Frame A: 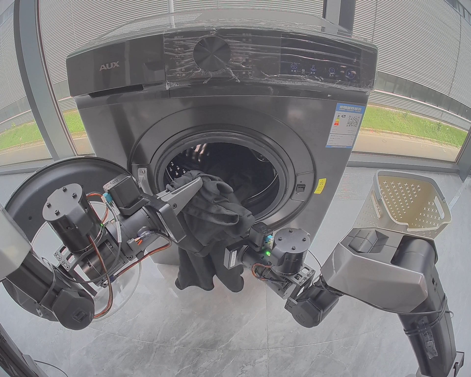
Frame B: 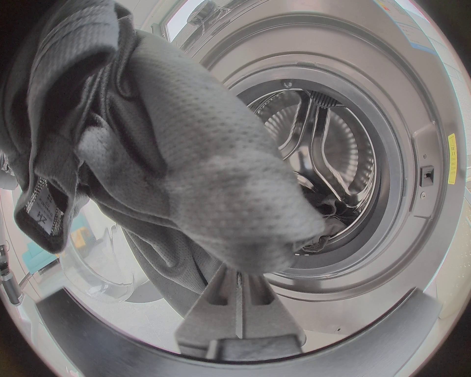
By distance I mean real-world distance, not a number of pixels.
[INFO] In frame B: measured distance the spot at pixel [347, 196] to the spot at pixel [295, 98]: 354 mm
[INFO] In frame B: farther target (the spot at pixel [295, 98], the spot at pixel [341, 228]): The spot at pixel [295, 98]
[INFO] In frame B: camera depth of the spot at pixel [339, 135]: 295 mm
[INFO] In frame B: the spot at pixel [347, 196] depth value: 325 mm
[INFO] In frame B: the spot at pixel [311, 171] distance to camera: 363 mm
